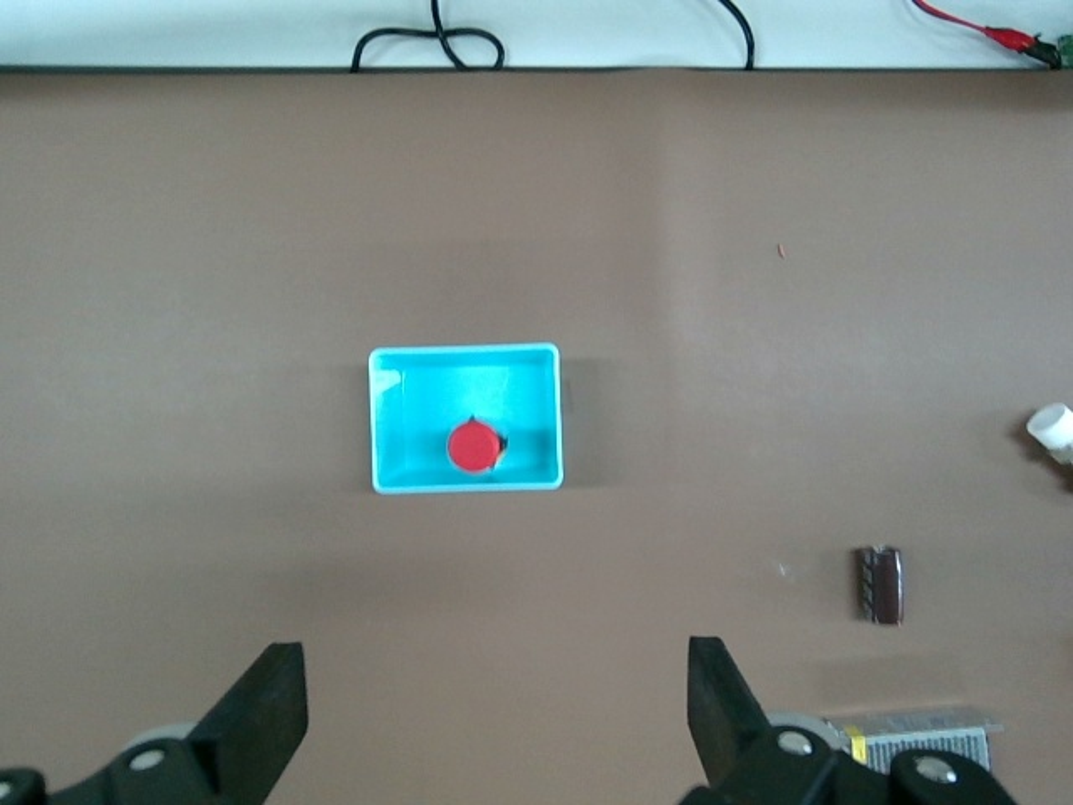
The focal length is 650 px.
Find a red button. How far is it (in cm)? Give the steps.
Location: (475, 445)
Opposite edges: (456, 428), (493, 465)
Apparent size = √((493 - 456)² + (465 - 428)²) = 52 px
True size ≈ 3.9 cm
Depth = focal length × true size / apparent size = 650 × 3.9 / 52 = 48.8 cm
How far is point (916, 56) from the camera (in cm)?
55.8
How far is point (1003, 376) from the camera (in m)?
0.559
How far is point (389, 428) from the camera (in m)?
0.536
